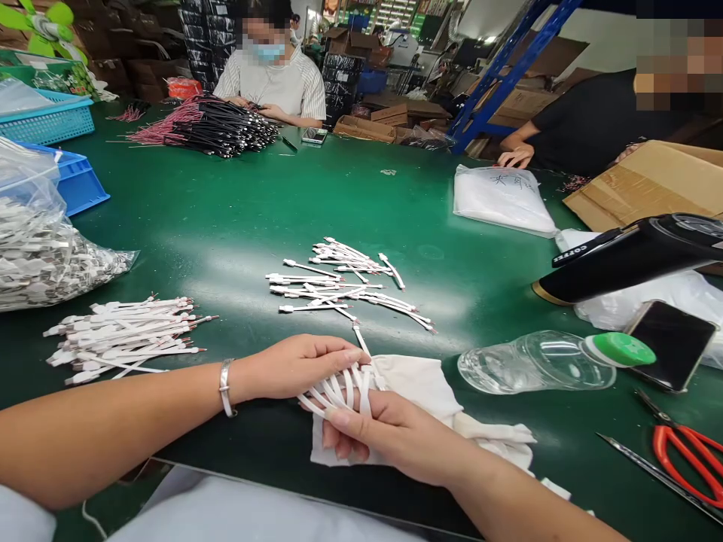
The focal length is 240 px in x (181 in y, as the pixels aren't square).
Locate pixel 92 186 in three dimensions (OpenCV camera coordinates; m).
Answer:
(-0.485, -0.207, 0.326)

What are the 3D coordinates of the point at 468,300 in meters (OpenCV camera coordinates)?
(0.167, 0.065, 0.450)

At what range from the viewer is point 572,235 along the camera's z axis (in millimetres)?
655

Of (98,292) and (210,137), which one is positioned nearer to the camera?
(98,292)

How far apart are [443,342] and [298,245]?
29.6cm

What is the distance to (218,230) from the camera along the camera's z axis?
0.39 m

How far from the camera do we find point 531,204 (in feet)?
2.40

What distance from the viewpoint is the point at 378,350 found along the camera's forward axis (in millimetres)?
321

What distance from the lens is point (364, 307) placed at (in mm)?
362

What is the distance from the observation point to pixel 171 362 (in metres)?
0.22

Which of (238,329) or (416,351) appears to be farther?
(416,351)

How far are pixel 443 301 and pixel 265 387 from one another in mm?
322

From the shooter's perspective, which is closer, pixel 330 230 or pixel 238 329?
pixel 238 329

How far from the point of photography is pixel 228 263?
34.1 cm

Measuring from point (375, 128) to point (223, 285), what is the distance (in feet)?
7.08

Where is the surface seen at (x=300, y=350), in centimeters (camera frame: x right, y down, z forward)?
(-5.5, 9.5, 20.7)

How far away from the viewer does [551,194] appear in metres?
0.94

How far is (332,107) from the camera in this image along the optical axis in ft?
6.67

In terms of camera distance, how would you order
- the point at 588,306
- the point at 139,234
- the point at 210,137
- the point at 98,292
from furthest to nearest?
the point at 210,137, the point at 588,306, the point at 139,234, the point at 98,292

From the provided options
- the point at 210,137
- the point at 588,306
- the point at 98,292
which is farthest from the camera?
the point at 210,137

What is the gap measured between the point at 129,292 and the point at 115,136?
73.4cm

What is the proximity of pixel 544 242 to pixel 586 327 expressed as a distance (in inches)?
11.45

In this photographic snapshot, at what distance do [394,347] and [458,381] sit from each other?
9.9 centimetres
